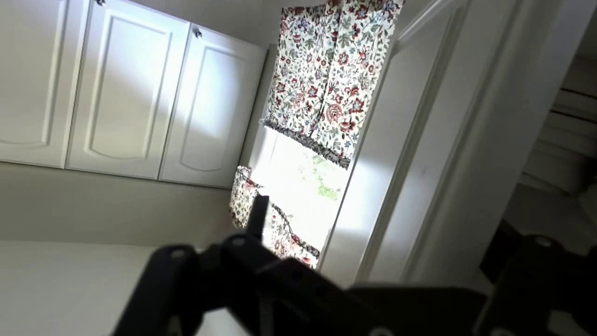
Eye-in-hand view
farthest of the flowered curtain located at (321,84) and pixel (113,50)	pixel (113,50)
pixel (35,269) depth from viewpoint	1.33 metres
the flowered curtain located at (321,84) distance from pixel (118,181)	1.08 metres
